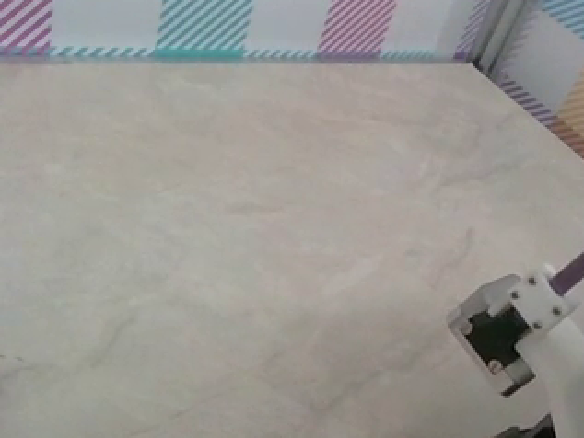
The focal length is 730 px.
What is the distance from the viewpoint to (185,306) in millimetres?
409

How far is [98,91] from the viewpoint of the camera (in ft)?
1.820

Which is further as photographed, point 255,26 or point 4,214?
point 255,26

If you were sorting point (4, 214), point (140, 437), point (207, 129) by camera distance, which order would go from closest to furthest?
point (140, 437), point (4, 214), point (207, 129)

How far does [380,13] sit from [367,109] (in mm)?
162

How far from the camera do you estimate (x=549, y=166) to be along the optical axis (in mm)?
692

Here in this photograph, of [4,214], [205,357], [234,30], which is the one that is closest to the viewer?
[205,357]

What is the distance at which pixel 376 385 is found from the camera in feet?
1.312

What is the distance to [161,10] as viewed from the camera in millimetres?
636

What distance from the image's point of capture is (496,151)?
2.231ft

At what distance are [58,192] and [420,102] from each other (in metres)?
0.385

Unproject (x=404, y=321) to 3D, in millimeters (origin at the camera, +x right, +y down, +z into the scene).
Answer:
(71, 64, 449)

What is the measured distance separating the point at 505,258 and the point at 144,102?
294mm

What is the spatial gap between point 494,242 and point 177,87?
0.905 ft

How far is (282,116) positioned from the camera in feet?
1.994

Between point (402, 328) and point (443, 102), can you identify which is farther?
point (443, 102)

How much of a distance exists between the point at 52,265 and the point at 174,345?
0.264 feet

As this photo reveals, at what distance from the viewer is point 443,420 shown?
39.1 cm

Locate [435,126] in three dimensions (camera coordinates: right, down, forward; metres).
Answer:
(0.136, -0.087, 0.679)

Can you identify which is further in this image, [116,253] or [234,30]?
[234,30]

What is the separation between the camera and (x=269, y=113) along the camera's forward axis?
0.604m

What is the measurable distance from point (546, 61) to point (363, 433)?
2.035ft

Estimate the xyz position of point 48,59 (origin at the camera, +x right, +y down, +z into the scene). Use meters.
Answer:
(-0.183, -0.120, 0.597)
